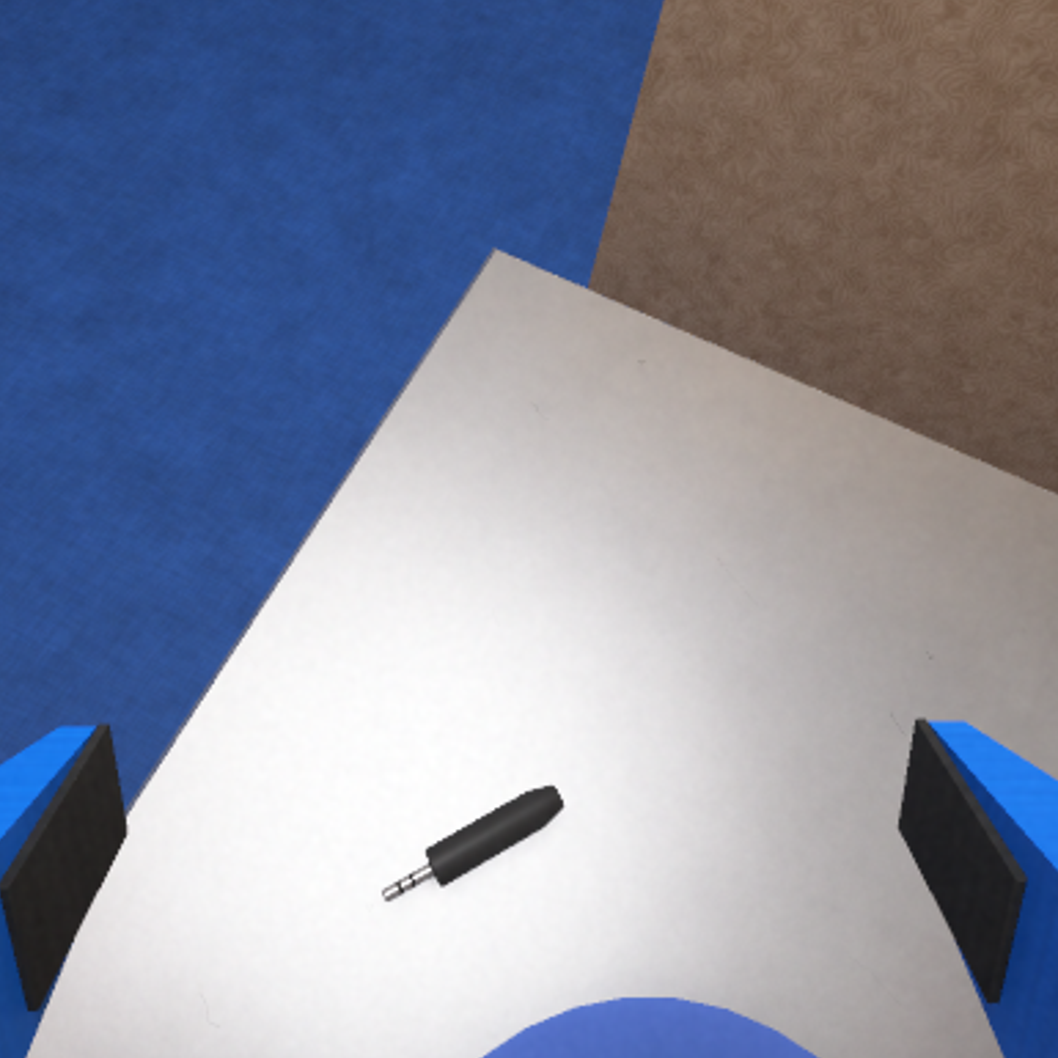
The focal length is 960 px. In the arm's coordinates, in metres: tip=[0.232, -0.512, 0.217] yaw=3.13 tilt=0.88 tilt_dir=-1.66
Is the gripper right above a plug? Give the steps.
Plug: at (482, 839)
Where the gripper would land if lowered vertically: (449, 895)
Offset right in the image ≈ 0.007 m
Offset up in the image ≈ 0.012 m
Image right, in the arm's axes = (cos(yaw), sin(yaw)) = (cos(3.13), sin(3.13)) = (-1.000, 0.012)
Image up, in the arm's axes = (-sin(yaw), cos(yaw)) = (-0.012, -1.000)
Move = offset right × image right + offset up × image up = 0.007 × (-1.000, 0.012) + 0.012 × (-0.012, -1.000) = (-0.007, -0.012) m
New position = tip + move = (0.232, -0.512) + (-0.007, -0.012) = (0.225, -0.524) m
Length of the move = √((-0.007)² + (-0.012)²) = 0.014 m
Lined up (within 0.02 m)? 0.014 < 0.02, so yes
